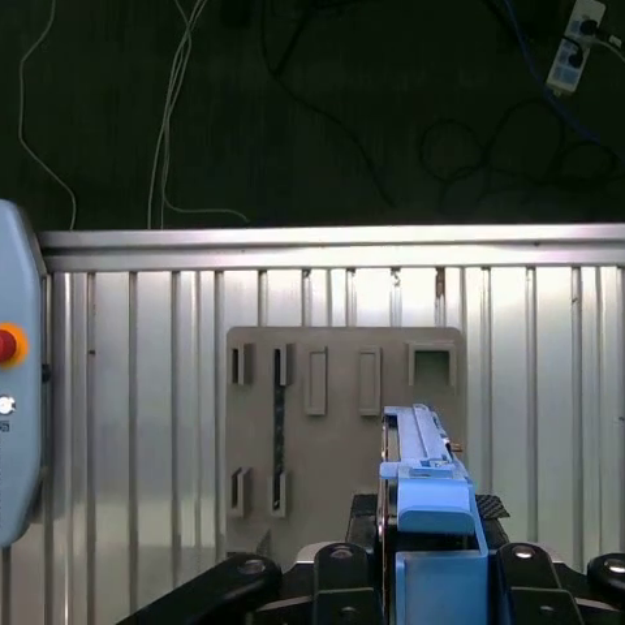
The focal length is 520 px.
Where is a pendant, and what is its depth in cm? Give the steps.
Position in the image: (1, 431)
Edges: (10, 203), (10, 546)
Span in pixels = 546 - 203 = 343 px
Physical span ≈ 29.0 cm
Distance = focal length * physical span / span in pixels = 520 * 29.0 / 343 = 44.0 cm
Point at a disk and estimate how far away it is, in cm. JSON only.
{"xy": [427, 500], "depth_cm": 13.2}
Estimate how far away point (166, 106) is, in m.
1.336
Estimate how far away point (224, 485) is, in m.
0.456
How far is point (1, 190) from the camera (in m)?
1.350
